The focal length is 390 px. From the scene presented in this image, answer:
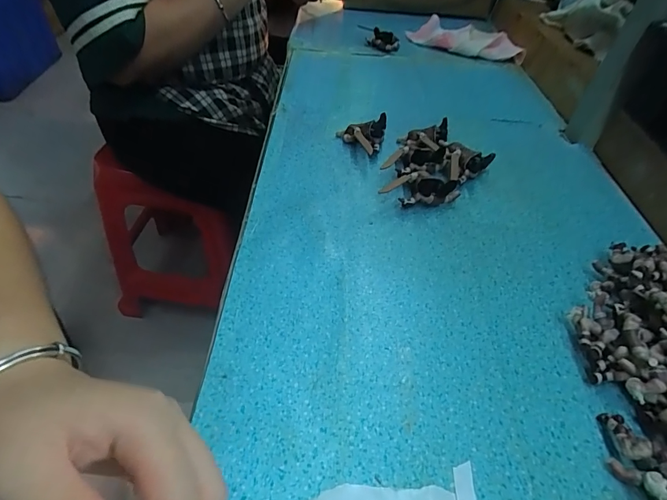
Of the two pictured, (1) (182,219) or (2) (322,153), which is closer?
(2) (322,153)

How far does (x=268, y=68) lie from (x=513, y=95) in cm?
46.4

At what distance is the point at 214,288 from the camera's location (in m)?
1.03

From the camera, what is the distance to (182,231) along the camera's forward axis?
48.31 inches

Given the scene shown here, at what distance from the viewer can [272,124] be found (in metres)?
0.50

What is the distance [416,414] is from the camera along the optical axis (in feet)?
0.86

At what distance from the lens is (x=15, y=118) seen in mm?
1607

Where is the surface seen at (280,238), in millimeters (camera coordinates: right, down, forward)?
(-49, -10, 361)

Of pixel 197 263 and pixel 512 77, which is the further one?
pixel 197 263

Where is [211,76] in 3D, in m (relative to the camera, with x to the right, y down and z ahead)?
(-0.203, -0.288, 0.652)

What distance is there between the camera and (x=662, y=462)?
231 mm

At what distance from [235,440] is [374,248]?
19.7cm

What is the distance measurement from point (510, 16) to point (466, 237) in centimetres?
67.2

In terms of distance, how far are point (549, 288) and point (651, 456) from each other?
5.64 inches

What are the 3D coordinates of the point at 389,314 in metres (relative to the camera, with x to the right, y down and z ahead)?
(0.045, 0.052, 0.316)

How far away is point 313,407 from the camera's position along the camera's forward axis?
0.854 ft

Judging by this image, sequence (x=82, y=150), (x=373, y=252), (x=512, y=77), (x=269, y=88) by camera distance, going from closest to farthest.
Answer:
(x=373, y=252), (x=512, y=77), (x=269, y=88), (x=82, y=150)

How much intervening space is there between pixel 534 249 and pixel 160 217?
1098 millimetres

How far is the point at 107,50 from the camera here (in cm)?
49.3

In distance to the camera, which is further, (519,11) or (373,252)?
(519,11)

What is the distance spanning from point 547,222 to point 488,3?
76.3 cm

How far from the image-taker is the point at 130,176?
79.9cm

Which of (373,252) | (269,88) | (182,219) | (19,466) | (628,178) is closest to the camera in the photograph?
(19,466)
